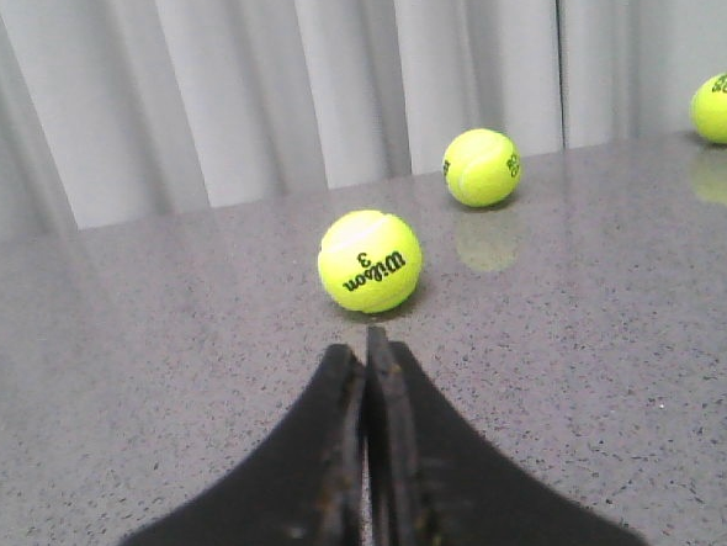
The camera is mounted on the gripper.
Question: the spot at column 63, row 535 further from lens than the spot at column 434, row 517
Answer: yes

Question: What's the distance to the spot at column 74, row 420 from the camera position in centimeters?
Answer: The spot at column 74, row 420 has a depth from the camera of 35.8 cm.

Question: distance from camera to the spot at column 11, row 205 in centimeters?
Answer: As far as I can tell, the spot at column 11, row 205 is 69.7 cm from the camera.

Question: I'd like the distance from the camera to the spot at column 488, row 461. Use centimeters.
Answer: From the lens, the spot at column 488, row 461 is about 7.7 cm away.

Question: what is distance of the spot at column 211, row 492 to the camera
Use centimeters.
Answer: The distance from the camera to the spot at column 211, row 492 is 7.0 cm.

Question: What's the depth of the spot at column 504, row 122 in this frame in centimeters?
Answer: The range from the camera to the spot at column 504, row 122 is 63.7 cm.

